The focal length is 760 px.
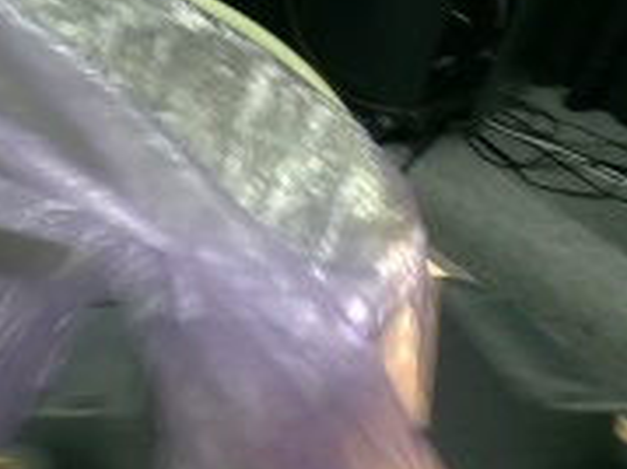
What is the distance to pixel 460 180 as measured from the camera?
1773 mm

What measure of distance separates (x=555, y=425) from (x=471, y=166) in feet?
5.881

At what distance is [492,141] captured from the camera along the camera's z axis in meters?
1.931

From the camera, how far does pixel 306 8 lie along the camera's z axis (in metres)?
1.600

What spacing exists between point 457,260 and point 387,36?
480 millimetres

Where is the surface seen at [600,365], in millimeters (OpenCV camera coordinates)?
(509, 237, 1412)

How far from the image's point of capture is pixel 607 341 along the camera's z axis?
1.466 meters

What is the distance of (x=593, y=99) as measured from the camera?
213.8 centimetres

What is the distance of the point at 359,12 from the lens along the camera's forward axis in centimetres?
159.0

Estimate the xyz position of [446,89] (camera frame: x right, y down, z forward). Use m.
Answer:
(0.295, -0.327, 1.793)

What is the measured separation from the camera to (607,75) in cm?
210.2

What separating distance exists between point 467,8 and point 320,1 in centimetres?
31.7

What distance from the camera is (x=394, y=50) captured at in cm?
162.9

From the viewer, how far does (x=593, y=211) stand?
5.876 feet

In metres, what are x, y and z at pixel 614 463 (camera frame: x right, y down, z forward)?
(0.028, 0.021, 0.073)
